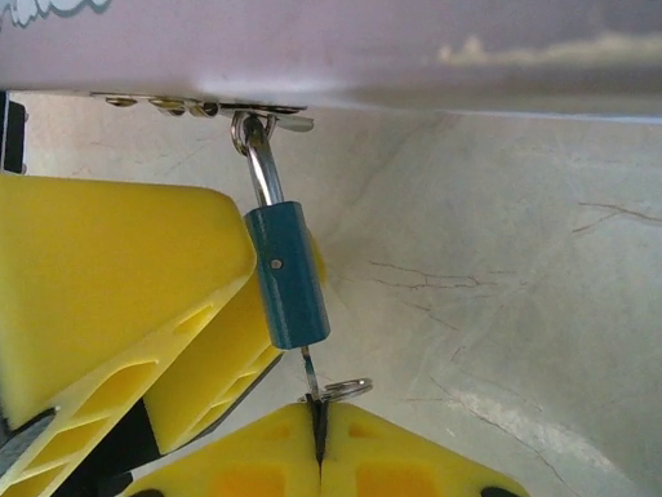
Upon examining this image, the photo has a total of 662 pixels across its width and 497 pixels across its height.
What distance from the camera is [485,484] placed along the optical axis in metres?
0.064

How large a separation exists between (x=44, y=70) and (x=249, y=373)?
0.259 feet

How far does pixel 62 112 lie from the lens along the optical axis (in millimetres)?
303

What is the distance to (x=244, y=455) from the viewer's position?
0.236 feet

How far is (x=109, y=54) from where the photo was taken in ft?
0.246

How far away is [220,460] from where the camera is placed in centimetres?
7.1

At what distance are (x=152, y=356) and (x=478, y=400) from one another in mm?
72

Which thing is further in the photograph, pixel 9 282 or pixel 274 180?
pixel 274 180

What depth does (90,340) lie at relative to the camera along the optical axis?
0.205 feet

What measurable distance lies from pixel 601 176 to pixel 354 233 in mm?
61

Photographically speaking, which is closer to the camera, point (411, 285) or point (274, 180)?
point (274, 180)

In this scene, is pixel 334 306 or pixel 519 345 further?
pixel 334 306

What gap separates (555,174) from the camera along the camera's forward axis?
0.312 ft

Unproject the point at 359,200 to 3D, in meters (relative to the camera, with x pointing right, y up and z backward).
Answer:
(0.007, 0.012, -0.132)

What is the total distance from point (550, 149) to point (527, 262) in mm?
22

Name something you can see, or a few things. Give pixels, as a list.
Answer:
- key ring (349, 386)

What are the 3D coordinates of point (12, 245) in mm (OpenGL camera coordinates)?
(-40, 0, -62)

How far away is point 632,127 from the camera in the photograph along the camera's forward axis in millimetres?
85
